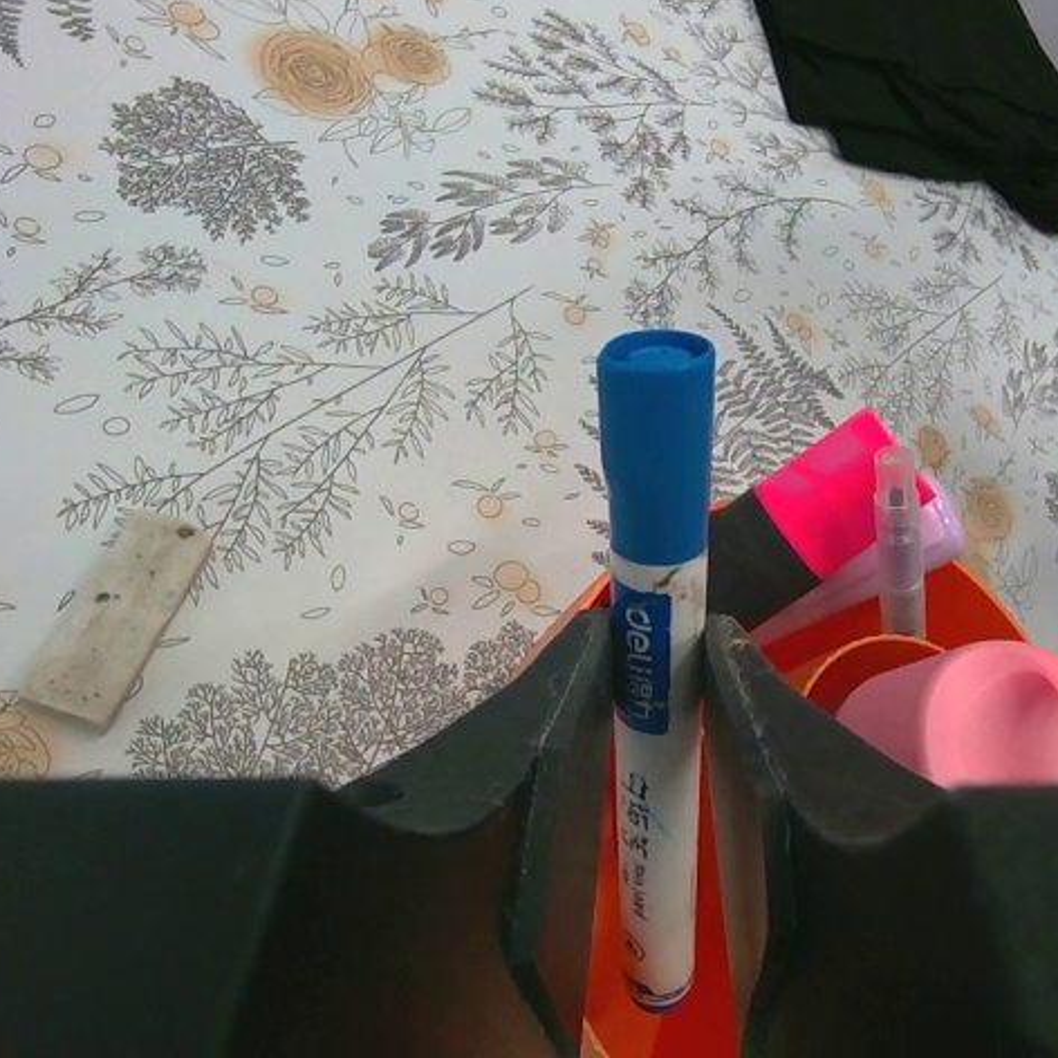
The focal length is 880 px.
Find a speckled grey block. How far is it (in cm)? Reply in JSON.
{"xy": [95, 653], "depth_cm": 21.0}
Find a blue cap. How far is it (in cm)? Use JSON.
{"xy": [653, 373], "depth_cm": 11.1}
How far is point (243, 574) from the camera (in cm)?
24.3
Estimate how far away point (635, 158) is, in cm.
37.6
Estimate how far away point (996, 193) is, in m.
0.502
